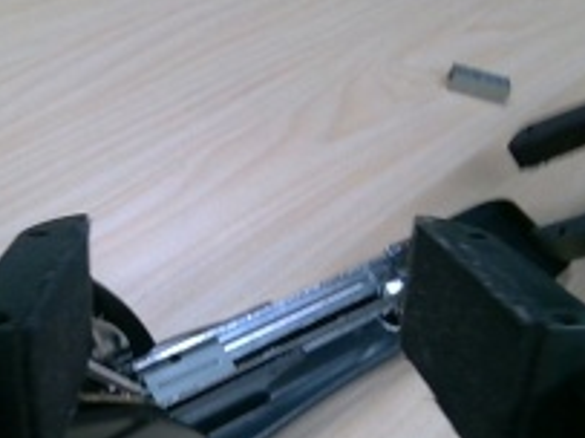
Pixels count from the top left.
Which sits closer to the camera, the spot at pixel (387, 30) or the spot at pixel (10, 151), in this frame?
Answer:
the spot at pixel (10, 151)
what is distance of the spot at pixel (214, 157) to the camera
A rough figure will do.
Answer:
12 inches
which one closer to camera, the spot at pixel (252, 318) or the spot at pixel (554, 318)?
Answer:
the spot at pixel (554, 318)
